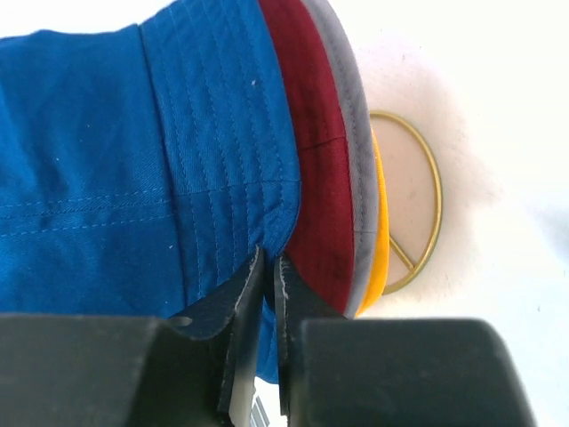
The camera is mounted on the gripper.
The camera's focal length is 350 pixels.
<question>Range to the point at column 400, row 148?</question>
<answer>245 millimeters, roughly.</answer>
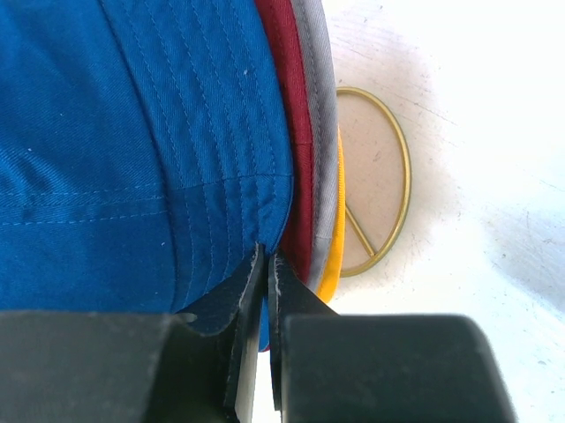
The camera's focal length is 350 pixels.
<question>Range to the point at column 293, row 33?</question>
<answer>125 millimeters, roughly.</answer>
